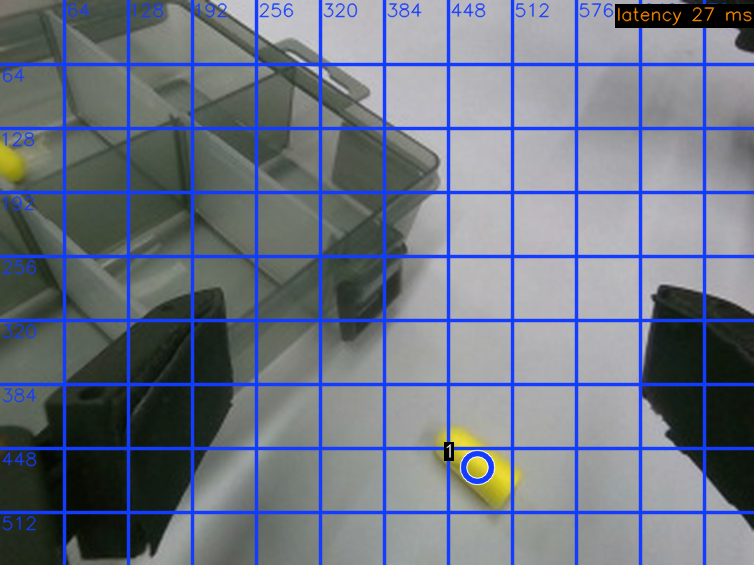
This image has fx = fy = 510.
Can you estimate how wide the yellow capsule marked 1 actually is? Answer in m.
I'd say 0.012m.

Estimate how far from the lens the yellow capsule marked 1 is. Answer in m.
I'd estimate 0.139m.

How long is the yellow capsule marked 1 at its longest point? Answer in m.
About 0.025m.

